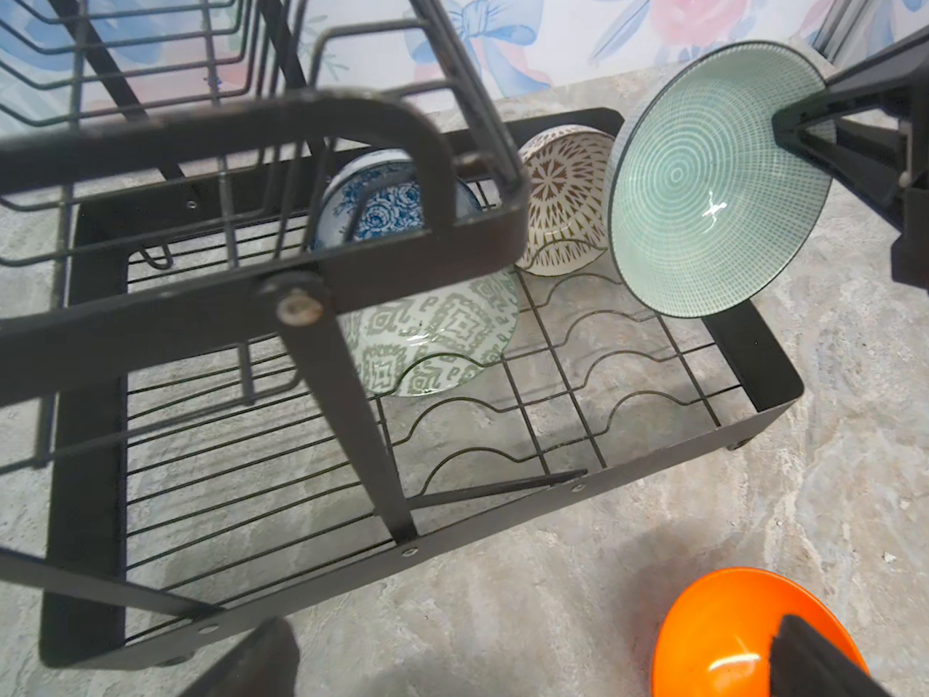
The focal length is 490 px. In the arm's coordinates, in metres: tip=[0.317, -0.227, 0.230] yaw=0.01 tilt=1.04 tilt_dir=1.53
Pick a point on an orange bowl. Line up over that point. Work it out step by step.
Orange bowl: pixel (707, 668)
Spot straight below the gripper: (498, 679)
Gap right in the picture: about 0.114 m
Gap up in the picture: about 0.003 m
Picture right, in the arm's axes = (cos(yaw), sin(yaw)) = (cos(0.01), sin(0.01)) = (1.000, 0.010)
Picture up, in the arm's axes = (-sin(yaw), cos(yaw)) = (-0.010, 1.000)
Move = gap right * picture right + gap up * picture up = 0.114 * (1.000, 0.010) + 0.003 * (-0.010, 1.000) = (0.114, 0.004) m
New position = tip + move = (0.317, -0.227) + (0.114, 0.004) = (0.431, -0.223) m
Length of the move = sqrt(0.114^2 + 0.004^2) = 0.114 m
Lined up already (within 0.02 m)? 0.114 >= 0.02, so no
